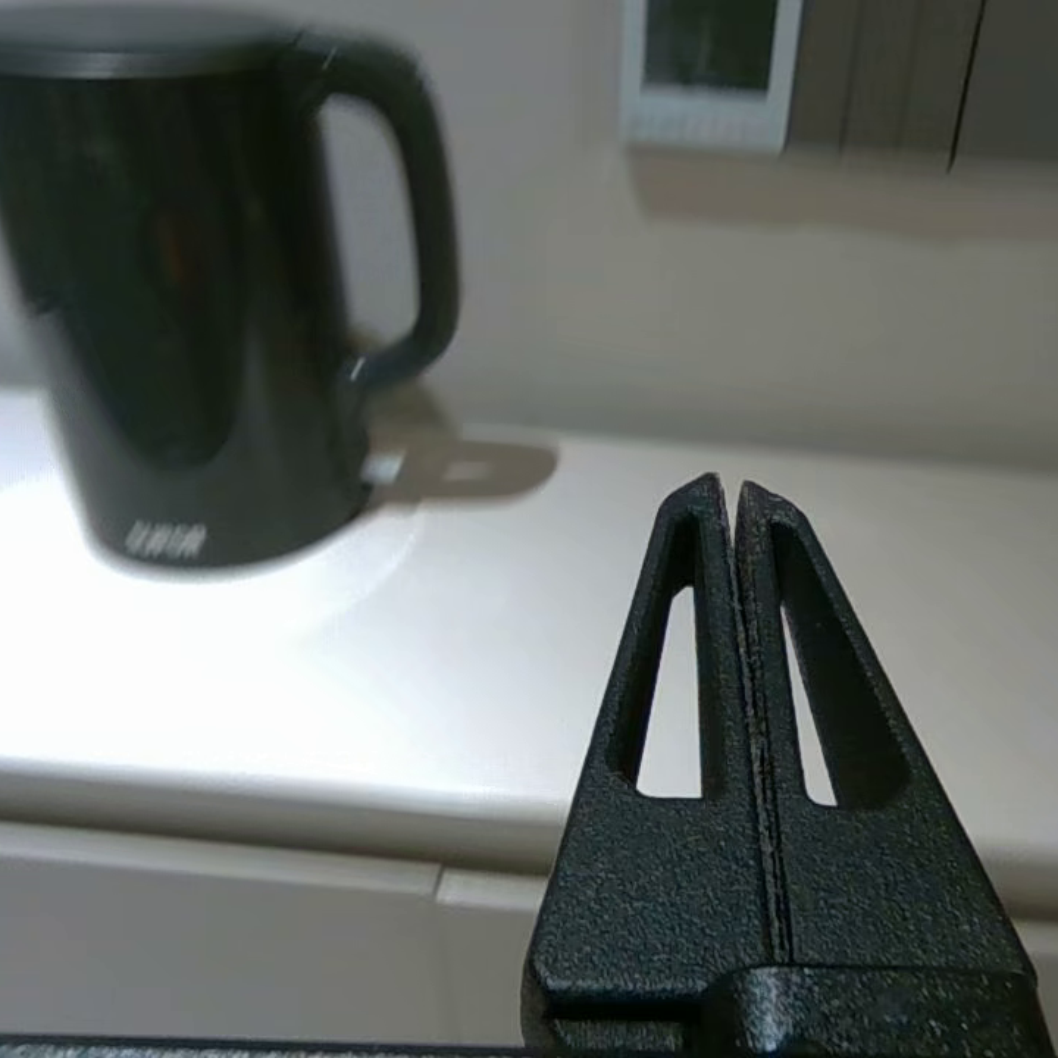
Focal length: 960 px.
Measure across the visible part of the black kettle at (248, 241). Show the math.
Physical size ≈ 18.3 cm
Edges: (25, 313), (448, 177)
Apparent size = √((448 − 25)² + (313 − 177)²) = 444 px
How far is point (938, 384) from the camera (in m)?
0.57
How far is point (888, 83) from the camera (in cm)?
46.5
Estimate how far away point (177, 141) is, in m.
0.35
